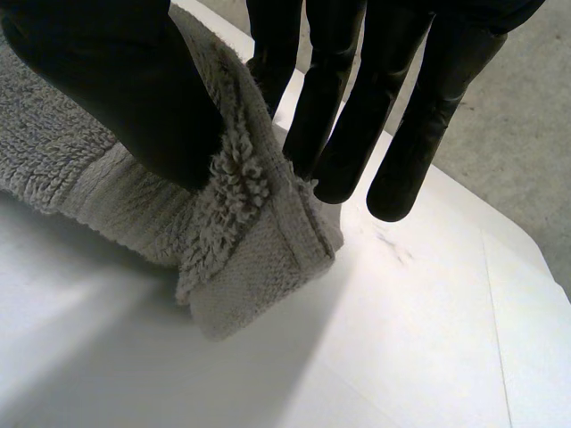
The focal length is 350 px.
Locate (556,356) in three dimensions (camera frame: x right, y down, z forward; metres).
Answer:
(0.239, 0.127, 0.303)

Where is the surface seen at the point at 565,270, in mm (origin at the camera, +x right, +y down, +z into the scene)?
(493, 104, 607)

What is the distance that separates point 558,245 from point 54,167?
2.400 feet

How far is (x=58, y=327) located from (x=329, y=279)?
0.493 ft

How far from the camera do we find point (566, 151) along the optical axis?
546 mm

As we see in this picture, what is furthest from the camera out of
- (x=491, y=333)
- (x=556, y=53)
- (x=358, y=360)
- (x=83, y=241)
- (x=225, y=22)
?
(x=225, y=22)

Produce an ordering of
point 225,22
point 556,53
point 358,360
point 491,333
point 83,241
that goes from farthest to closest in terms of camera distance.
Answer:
1. point 225,22
2. point 556,53
3. point 491,333
4. point 358,360
5. point 83,241

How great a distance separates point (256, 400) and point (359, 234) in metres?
0.174

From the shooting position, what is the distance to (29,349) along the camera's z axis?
0.118 metres

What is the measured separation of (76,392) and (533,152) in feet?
2.209

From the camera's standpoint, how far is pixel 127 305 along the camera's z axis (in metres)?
0.147

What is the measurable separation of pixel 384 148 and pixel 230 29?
364 millimetres

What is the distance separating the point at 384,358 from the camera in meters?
0.198

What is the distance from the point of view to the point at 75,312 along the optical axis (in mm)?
135

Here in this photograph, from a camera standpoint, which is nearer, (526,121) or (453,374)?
(453,374)

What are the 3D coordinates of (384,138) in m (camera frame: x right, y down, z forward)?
(0.173, -0.122, 0.593)

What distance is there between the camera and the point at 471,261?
1.201 feet

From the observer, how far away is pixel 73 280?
14.3 cm

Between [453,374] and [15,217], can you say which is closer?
[15,217]

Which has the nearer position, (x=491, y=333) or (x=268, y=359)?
(x=268, y=359)

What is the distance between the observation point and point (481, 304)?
306 millimetres

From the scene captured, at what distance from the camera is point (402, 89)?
609mm

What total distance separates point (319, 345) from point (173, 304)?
0.078 metres
